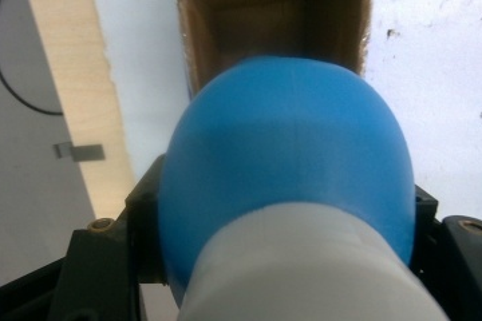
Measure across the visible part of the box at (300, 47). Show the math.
Physical size ≈ 9.8 cm
Opposite edges: (185, 47), (364, 47)
Size in pixels = 364 − 185 = 179 px
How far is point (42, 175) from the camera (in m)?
1.12
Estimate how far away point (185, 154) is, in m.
0.08
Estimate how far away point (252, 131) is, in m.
0.08
